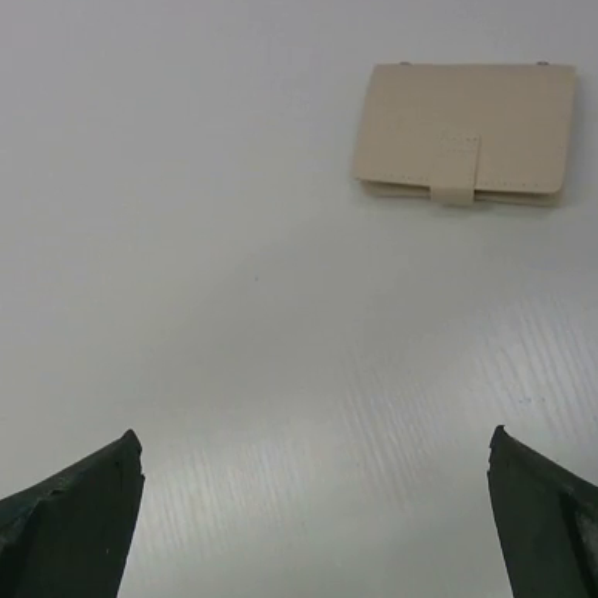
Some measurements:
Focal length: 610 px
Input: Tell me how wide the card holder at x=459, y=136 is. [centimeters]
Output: 10.4
